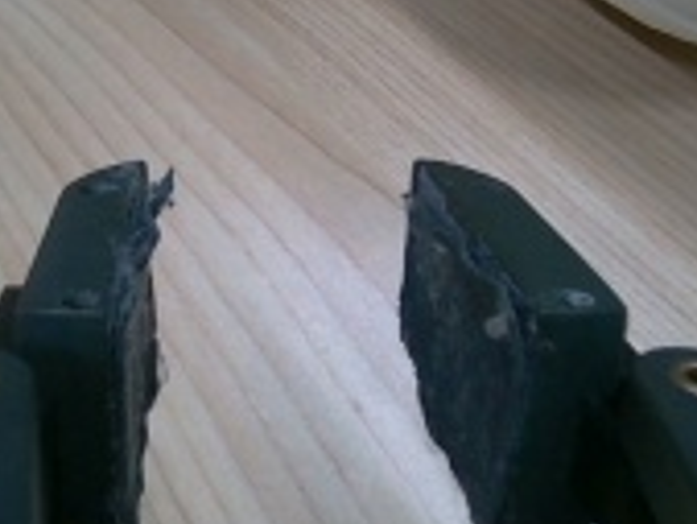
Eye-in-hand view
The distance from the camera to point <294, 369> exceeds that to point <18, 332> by 93 mm.
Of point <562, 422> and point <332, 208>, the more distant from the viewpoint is point <332, 208>.
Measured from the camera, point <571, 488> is 82 mm away.
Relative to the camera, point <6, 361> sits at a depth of 71 mm.
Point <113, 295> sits 75 mm from the camera.
